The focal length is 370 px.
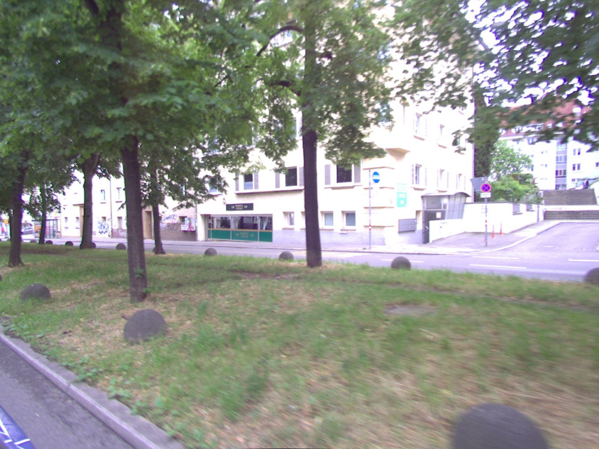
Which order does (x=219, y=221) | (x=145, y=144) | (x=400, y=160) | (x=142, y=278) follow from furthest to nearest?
(x=219, y=221), (x=400, y=160), (x=142, y=278), (x=145, y=144)

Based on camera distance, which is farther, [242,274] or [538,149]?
[538,149]

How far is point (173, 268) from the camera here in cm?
1012

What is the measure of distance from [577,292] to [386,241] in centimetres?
1399

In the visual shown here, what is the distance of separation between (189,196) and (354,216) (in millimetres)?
12905

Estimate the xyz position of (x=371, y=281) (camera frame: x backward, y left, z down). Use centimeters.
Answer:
(-715, -137, 105)

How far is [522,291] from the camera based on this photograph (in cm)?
578

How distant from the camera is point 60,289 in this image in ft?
25.4

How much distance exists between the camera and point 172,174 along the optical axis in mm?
9508

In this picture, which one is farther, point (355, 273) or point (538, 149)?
point (538, 149)

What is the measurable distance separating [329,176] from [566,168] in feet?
251

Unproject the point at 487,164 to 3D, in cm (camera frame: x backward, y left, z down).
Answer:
(-3682, -1821, -566)

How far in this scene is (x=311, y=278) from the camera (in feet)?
25.7

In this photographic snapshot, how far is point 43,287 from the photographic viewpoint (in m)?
7.92

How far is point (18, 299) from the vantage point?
22.4 ft

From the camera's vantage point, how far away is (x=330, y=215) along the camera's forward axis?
22.3 meters

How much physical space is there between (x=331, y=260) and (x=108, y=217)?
37259 millimetres

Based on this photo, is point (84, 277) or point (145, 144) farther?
point (84, 277)

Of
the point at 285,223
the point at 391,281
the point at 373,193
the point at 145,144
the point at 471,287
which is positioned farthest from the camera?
the point at 285,223

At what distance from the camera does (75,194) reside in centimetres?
4620

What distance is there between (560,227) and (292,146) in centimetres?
2503

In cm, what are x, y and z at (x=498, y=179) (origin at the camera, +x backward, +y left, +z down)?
(-6522, -3409, -748)

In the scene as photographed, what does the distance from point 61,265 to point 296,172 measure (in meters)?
17.9
